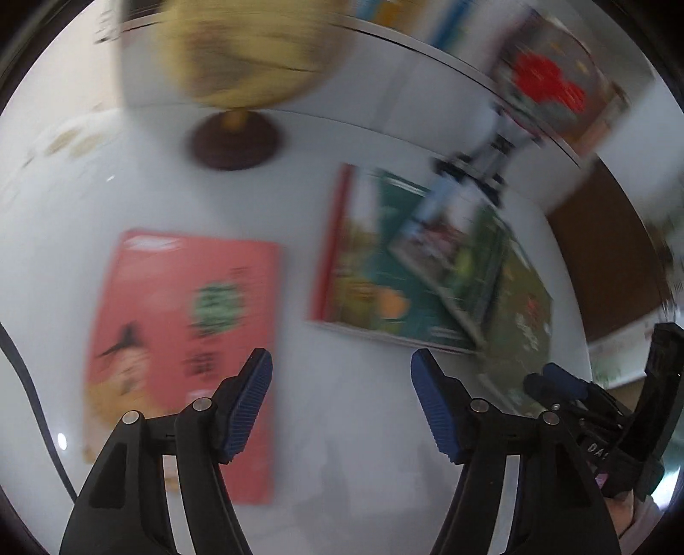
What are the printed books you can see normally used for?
They are normally used for reading and looking at pictures.

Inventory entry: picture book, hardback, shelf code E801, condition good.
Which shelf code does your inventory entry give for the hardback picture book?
E801

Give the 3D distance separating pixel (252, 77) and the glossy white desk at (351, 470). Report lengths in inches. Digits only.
13.2

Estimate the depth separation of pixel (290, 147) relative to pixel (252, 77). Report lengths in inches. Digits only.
6.5

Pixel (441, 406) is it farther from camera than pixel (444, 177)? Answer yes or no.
no

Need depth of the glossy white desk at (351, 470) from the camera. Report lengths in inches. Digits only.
7.0

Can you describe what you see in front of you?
I see a white surface with several books or booklets lying on it, a round yellowish object on a dark base and a round item with a red design behind them, and black gripper fingers in the foreground.

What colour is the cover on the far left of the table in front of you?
Pinkish red

